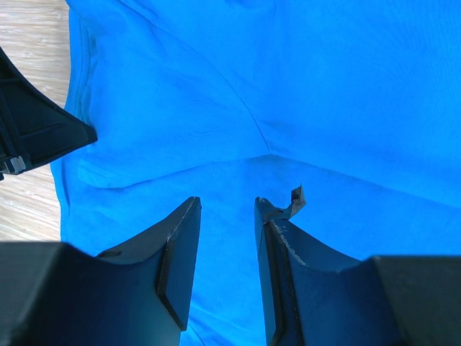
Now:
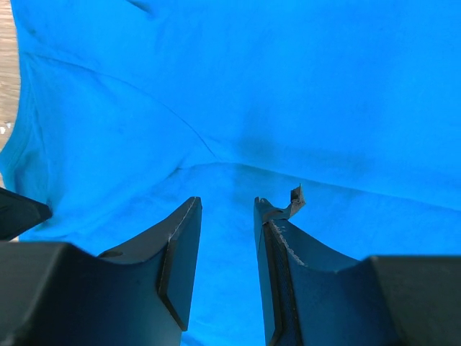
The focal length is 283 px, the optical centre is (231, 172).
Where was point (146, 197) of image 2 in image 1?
hidden
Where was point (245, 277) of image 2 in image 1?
hidden
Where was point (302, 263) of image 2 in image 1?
on the gripper
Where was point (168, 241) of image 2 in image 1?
on the gripper
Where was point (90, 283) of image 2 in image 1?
on the gripper
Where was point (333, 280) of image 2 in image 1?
on the gripper
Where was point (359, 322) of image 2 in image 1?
on the gripper
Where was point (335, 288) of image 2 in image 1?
on the gripper
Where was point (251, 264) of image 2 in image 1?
hidden
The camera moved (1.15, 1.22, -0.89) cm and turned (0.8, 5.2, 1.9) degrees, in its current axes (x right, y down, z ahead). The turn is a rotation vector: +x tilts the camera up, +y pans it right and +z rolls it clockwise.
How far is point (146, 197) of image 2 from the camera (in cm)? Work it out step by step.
In image 1: hidden, so can't triangulate
Depth by eye ≈ 24.8 cm
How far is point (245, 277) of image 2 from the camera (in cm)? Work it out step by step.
In image 1: hidden, so can't triangulate
Depth by eye ≈ 23.2 cm
